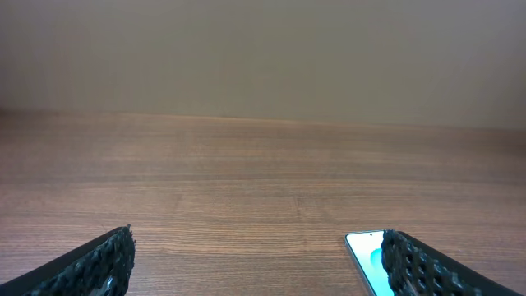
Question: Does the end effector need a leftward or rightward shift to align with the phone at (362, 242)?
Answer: right

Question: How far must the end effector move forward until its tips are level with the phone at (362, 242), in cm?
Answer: 16.1 centimeters

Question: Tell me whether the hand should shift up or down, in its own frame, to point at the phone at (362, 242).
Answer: down

